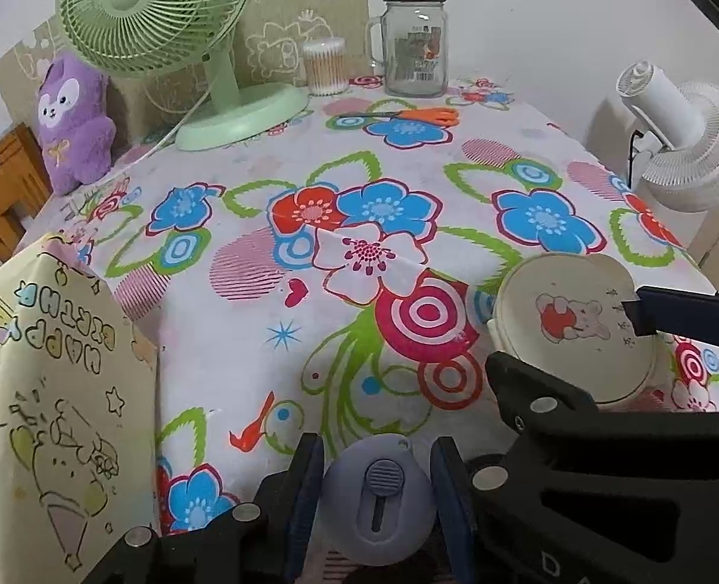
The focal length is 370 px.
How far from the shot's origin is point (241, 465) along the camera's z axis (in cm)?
13.9

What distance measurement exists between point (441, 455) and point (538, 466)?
0.041 metres

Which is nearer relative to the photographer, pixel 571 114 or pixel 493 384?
pixel 493 384

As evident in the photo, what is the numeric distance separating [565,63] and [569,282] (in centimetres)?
61.4

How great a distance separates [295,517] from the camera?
0.070m

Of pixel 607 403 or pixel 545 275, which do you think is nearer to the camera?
pixel 607 403

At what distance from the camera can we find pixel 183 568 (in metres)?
0.054

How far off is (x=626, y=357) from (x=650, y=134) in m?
0.591

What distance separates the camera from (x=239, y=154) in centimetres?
33.8

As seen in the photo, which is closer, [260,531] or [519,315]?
[260,531]

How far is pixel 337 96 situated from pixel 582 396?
0.451 meters

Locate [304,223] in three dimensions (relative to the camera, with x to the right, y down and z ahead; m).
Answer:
(-0.037, -0.046, 0.242)

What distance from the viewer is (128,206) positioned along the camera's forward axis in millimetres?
312

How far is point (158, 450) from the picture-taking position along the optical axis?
0.481 ft

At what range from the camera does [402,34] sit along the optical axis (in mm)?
345

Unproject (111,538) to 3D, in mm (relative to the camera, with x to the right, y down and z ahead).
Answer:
(-87, 78, 82)

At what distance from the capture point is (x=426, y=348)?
0.169 metres

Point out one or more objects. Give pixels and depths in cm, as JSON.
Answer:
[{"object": "small lavender round gadget", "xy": [379, 508], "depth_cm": 9.8}]
